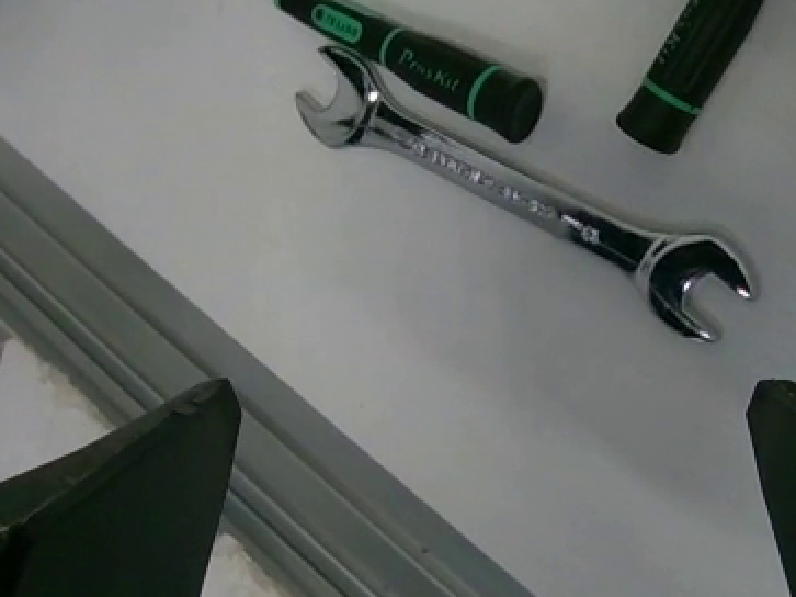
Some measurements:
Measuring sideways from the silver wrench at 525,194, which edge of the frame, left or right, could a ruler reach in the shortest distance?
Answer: right
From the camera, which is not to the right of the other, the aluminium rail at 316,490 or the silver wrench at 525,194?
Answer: the aluminium rail
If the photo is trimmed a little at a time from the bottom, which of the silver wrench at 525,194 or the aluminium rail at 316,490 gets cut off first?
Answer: the aluminium rail
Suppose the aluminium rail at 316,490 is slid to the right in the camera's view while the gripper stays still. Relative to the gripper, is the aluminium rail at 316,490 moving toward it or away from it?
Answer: toward it
